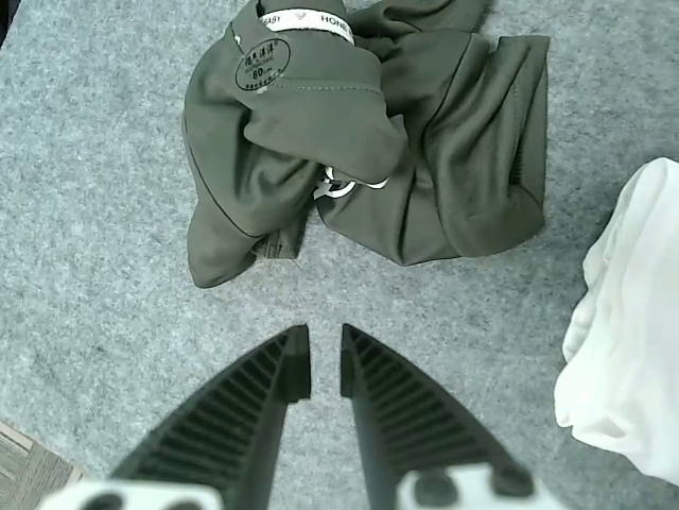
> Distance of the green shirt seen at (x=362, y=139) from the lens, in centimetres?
17.9 centimetres
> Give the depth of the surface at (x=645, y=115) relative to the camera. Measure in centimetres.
21.5 centimetres
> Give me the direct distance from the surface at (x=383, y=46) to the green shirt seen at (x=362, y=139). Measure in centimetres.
6.3 centimetres
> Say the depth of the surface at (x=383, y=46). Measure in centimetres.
21.6 centimetres
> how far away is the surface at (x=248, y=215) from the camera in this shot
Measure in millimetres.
199 millimetres
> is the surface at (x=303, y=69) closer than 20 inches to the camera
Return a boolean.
True
